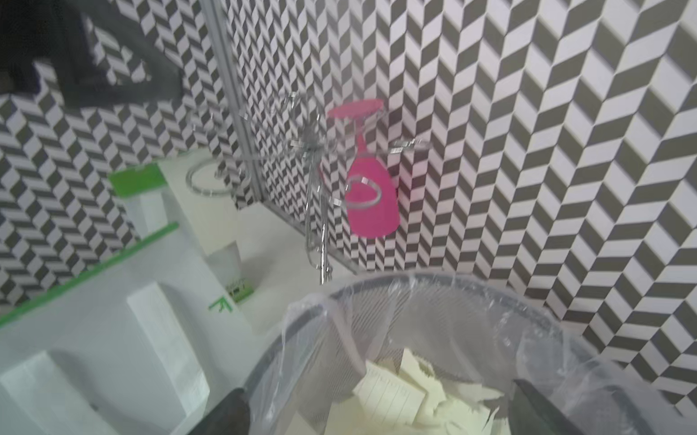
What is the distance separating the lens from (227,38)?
69.8cm

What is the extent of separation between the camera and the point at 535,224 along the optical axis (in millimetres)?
319

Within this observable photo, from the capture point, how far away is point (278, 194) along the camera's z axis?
0.81m

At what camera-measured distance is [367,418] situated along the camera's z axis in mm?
252

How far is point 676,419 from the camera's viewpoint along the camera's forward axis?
15.1cm

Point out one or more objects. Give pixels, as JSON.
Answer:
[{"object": "pink glass", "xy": [369, 189]}]

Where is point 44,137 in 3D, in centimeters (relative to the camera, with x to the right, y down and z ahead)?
(-54.7, -13.3, 57.2)

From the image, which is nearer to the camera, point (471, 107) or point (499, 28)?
point (499, 28)

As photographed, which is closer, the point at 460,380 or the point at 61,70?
the point at 61,70

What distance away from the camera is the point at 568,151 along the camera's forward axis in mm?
274

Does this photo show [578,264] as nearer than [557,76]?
No

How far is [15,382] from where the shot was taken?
0.755ft

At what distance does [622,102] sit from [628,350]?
9.00 inches

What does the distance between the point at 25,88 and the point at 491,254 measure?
427 millimetres

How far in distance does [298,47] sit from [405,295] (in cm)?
45.7

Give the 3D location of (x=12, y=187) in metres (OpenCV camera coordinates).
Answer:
(-0.603, -0.049, 0.570)

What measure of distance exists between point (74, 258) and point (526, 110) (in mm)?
871

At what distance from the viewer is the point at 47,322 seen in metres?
0.24
